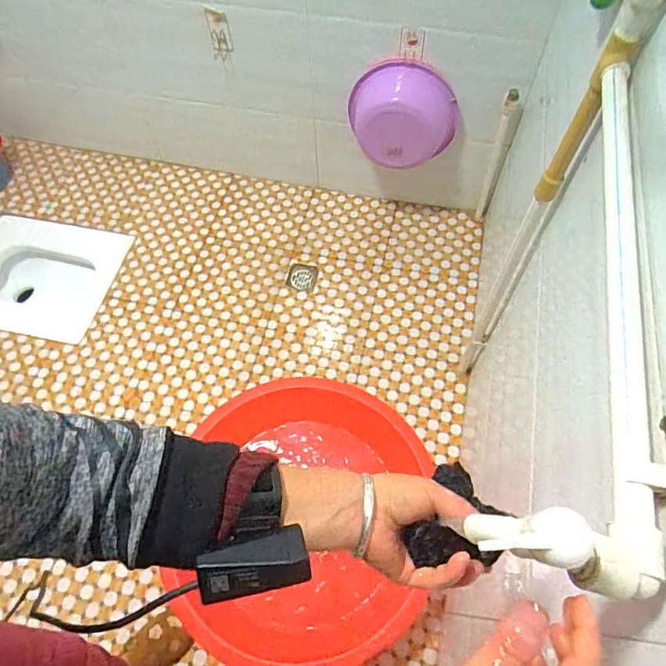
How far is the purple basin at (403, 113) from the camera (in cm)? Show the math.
Edge pixels: (347, 113), (459, 114)
True span ≈ 30.6 cm
Span in pixels = sqrt((459 - 347)^2 + (114 - 113)^2) = 112 px
Focal length ≈ 480 px
Distance from the camera = focal length * true span / span in pixels = 480 * 30.6 / 112 = 131.1 cm
